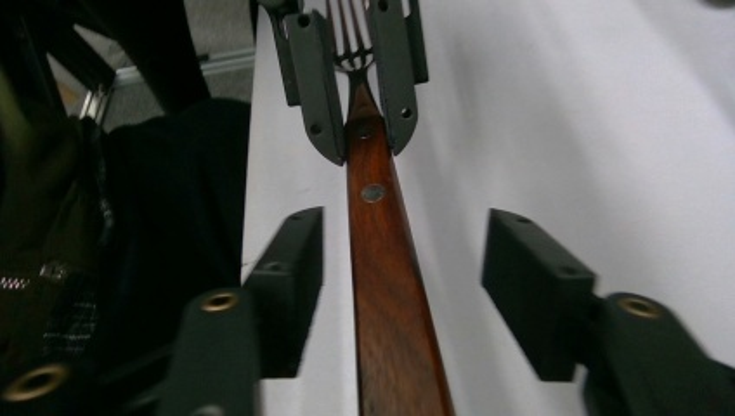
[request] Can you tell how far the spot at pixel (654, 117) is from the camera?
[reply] Approx. 7in
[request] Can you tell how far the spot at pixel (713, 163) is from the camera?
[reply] Approx. 7in
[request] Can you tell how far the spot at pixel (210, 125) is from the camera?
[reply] Approx. 10in
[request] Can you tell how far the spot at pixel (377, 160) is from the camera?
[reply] Approx. 4in
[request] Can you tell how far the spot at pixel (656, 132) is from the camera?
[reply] Approx. 7in
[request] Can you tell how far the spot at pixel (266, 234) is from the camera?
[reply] Approx. 7in
